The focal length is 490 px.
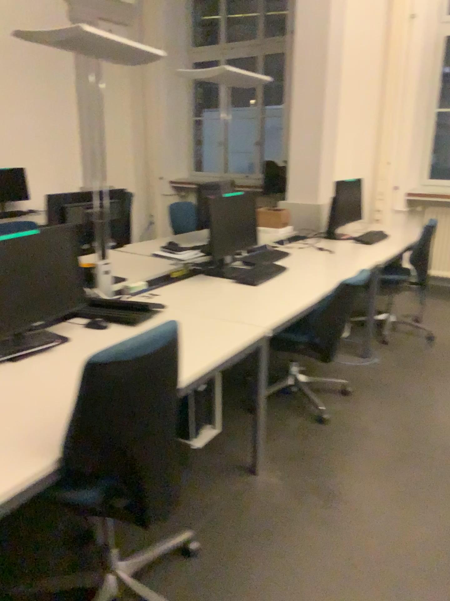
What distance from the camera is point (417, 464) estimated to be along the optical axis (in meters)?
2.39

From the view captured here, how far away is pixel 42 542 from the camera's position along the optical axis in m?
1.91

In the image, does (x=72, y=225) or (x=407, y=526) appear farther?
(x=72, y=225)

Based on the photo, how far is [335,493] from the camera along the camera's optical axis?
7.21 feet

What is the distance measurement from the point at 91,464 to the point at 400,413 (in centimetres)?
204

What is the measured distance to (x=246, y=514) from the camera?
207cm

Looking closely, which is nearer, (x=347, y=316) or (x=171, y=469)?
(x=171, y=469)

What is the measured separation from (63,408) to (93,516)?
1.16 ft

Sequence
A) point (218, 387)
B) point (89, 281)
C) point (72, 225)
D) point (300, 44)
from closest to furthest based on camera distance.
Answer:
1. point (72, 225)
2. point (218, 387)
3. point (89, 281)
4. point (300, 44)

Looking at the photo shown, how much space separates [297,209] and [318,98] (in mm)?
1009

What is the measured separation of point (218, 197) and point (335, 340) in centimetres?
145

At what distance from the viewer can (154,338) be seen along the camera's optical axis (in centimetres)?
134

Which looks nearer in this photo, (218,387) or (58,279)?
(58,279)

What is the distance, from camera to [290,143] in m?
4.68

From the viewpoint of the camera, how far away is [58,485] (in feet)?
4.82

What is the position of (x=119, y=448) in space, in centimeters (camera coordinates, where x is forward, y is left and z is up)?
(134, 28, -42)

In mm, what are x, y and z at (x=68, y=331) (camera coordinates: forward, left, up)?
(2059, 650, -154)

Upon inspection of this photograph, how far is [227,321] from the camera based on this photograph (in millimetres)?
2207

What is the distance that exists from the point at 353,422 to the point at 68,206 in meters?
1.95

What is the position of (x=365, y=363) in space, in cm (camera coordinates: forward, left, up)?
(348, -100, -49)

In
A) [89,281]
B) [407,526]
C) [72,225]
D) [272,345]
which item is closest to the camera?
[407,526]

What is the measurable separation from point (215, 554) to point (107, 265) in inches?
74.7

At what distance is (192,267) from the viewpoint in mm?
3113
